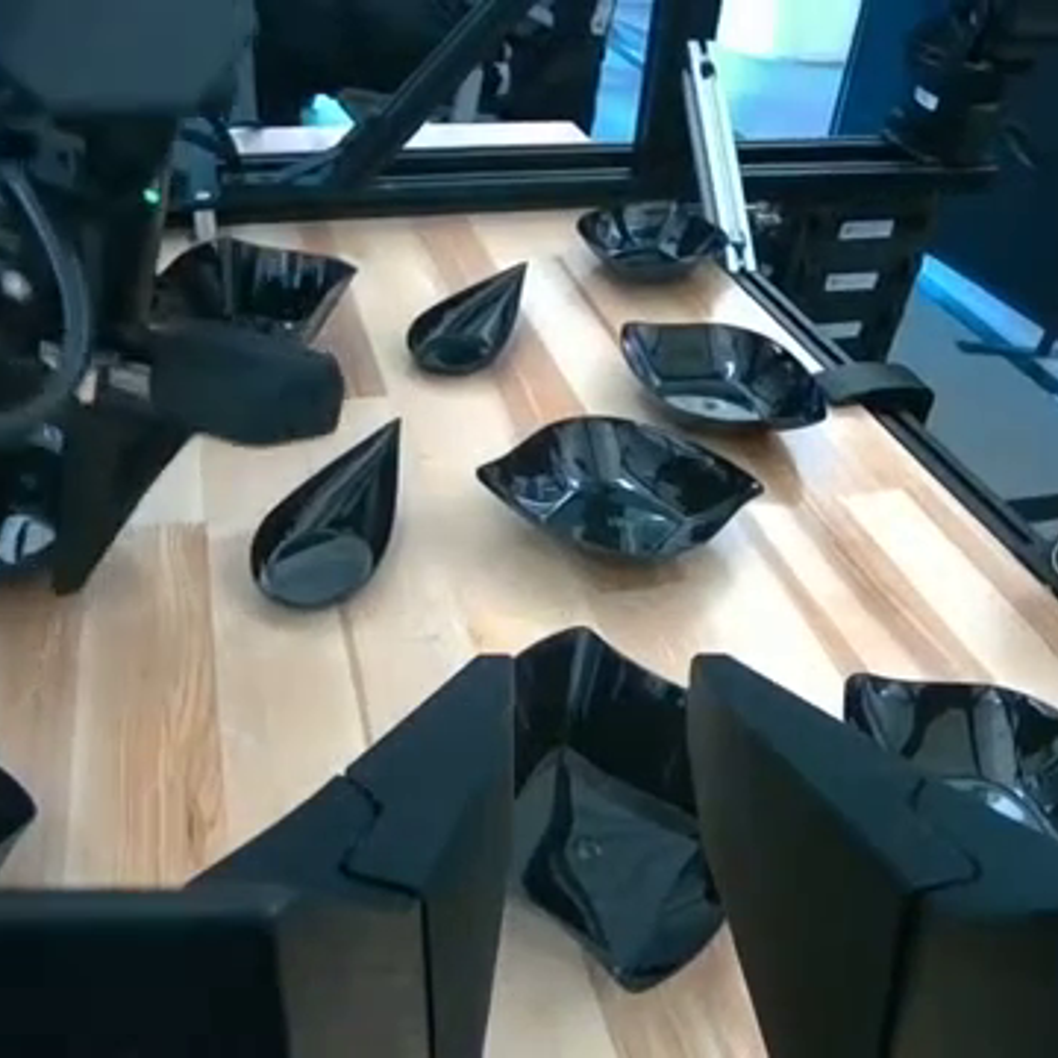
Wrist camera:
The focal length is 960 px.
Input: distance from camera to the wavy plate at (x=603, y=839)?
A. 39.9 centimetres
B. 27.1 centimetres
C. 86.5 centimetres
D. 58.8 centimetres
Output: B
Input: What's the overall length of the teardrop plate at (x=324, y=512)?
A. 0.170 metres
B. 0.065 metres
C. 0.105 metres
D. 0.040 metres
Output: B
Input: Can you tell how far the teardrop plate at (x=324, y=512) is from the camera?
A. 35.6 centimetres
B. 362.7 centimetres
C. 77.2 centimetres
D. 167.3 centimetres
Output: A
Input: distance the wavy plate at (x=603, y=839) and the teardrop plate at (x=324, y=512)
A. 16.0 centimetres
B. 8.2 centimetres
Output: A
